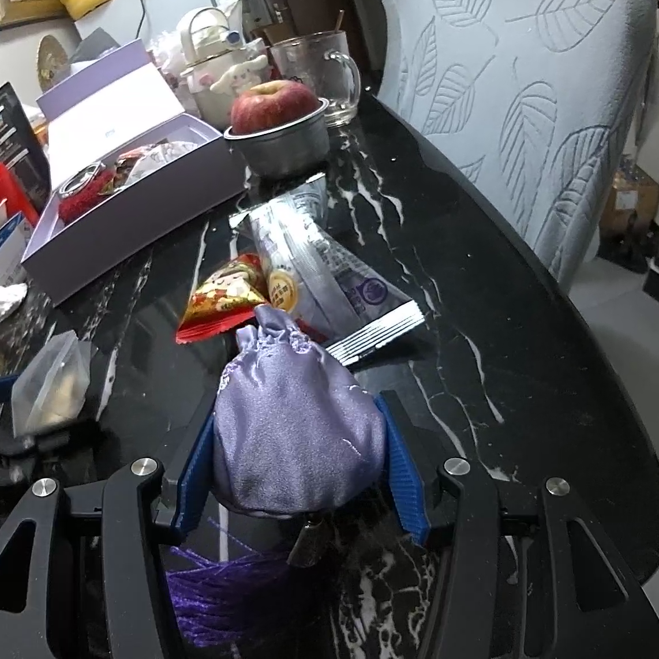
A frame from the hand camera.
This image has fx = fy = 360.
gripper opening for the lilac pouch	4.9cm.
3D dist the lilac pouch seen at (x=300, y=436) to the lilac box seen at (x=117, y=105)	58.3cm.
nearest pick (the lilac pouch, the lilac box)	The lilac pouch.
